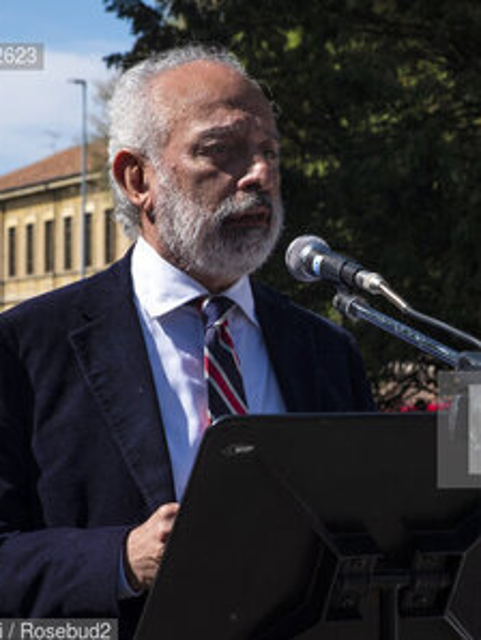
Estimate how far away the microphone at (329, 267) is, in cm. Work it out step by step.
Opposite edges: (291, 240), (376, 294)
Real span across the line of sight ≈ 21.4 cm
Span in the image = √((376 − 291)² + (294 − 240)²) = 101 px
Focal length ≈ 1340 px
Depth = focal length × real span ÷ span in the image = 1340 × 21.4 ÷ 101 = 283.9 cm
